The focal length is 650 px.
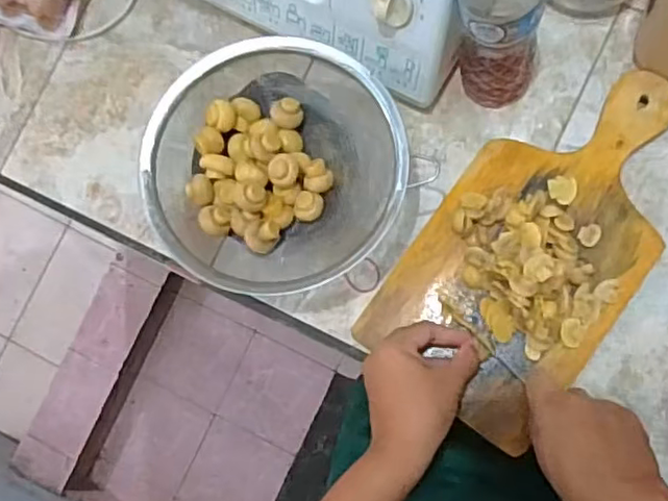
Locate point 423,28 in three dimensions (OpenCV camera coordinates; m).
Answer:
(0.075, -0.180, 0.538)

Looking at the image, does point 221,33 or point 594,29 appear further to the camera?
point 221,33

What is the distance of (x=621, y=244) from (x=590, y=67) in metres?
0.174

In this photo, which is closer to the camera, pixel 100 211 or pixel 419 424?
pixel 419 424

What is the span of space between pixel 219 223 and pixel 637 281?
363 millimetres

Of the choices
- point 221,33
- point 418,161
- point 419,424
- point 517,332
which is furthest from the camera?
point 221,33

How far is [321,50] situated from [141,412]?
1115 millimetres

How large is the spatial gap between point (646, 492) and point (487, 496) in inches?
7.02

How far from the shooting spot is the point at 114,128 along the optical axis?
68.6 cm

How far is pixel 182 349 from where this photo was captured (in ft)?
4.729

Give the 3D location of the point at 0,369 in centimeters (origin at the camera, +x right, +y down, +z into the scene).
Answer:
(-79.0, 28.8, 159.4)

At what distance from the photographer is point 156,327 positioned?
1.440 meters

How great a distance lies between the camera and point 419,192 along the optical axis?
611 mm

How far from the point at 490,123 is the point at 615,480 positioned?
13.26 inches

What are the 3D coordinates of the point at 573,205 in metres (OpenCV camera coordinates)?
(0.216, -0.039, 0.570)

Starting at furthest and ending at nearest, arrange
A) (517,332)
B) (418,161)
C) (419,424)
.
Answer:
(418,161) > (517,332) > (419,424)

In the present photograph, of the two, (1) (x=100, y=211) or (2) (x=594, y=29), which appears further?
(1) (x=100, y=211)

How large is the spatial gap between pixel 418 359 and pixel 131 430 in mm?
1120

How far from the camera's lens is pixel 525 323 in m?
0.544

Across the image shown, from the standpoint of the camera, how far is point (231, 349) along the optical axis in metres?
1.425

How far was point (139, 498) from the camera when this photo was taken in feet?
4.662

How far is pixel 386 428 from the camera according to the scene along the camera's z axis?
18.38 inches

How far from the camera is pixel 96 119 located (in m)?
0.693
